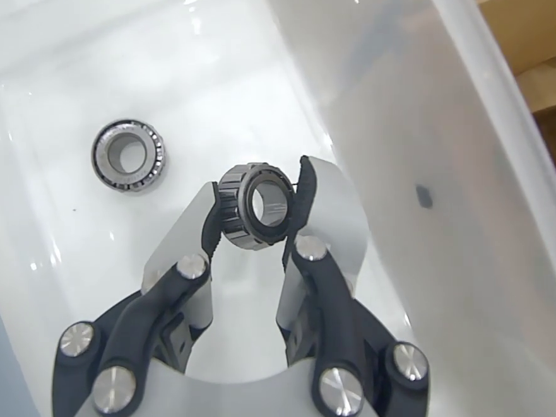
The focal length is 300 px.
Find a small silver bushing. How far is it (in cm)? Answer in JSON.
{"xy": [120, 134], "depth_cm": 15.6}
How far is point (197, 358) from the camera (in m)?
0.161
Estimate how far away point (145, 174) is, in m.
0.155
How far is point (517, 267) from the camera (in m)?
0.081
